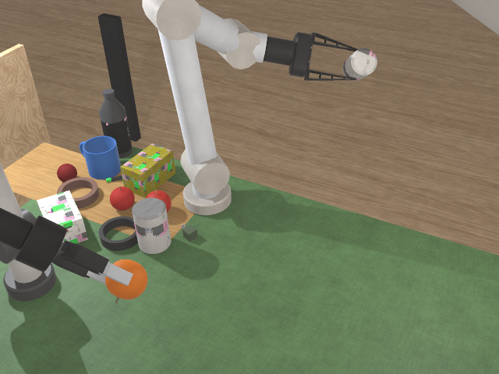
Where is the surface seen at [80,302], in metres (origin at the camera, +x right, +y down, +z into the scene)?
(-0.348, 0.239, 1.191)

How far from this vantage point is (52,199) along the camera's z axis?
1.363 meters

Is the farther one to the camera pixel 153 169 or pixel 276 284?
pixel 153 169

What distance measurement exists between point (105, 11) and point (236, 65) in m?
3.890

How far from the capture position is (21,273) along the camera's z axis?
1.175 m

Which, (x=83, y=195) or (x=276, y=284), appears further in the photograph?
(x=83, y=195)

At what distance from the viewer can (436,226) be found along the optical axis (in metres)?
2.600

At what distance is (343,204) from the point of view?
2.741 m

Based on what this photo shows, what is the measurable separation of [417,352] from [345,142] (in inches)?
85.78

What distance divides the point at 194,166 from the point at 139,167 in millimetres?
183

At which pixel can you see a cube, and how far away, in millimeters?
(189, 233), 1316 millimeters

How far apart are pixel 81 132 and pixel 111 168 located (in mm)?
1916

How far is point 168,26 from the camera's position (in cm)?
109.8

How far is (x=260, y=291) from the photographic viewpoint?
1203 millimetres

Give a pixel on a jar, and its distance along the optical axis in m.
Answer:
[359,64], 1.356 m

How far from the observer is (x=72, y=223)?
4.262 feet

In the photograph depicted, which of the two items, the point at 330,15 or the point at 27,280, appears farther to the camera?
the point at 330,15

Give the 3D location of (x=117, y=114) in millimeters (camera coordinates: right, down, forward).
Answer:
(-350, -191, 1531)

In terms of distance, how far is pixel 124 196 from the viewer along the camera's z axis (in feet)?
4.567
